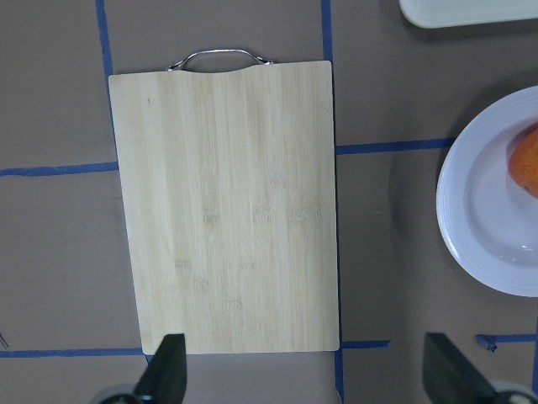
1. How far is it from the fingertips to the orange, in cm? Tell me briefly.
33.6 cm, roughly.
